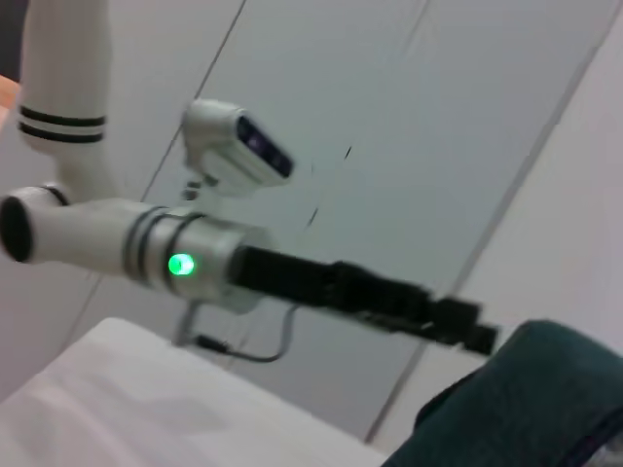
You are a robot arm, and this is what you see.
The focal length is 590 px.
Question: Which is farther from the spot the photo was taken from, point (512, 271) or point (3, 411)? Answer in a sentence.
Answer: I'd go with point (512, 271).

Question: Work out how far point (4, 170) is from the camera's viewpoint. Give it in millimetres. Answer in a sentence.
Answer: The camera is 1137 mm from point (4, 170).

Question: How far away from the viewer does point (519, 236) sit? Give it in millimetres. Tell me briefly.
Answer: Close to 966 mm.

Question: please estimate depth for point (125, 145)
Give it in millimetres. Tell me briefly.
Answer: About 1052 mm.

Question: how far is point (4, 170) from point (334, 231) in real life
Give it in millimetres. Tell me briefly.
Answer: approx 647 mm

